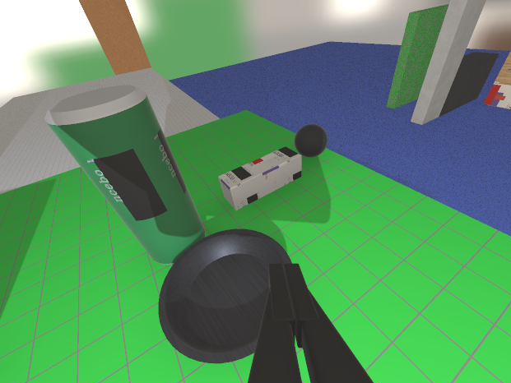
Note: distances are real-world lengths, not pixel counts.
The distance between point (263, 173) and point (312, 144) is 0.082m.
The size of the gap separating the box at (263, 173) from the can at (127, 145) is 0.037m.
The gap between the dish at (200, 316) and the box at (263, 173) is 0.043m.
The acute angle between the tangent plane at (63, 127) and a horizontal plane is 89 deg.
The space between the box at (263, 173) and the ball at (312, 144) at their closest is 0.021m.
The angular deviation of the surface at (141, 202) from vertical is 0 deg.
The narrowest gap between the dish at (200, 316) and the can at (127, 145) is 0.005m.
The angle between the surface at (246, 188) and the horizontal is 90 deg.
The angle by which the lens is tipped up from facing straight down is 51 deg.
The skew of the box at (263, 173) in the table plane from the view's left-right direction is 32 deg.
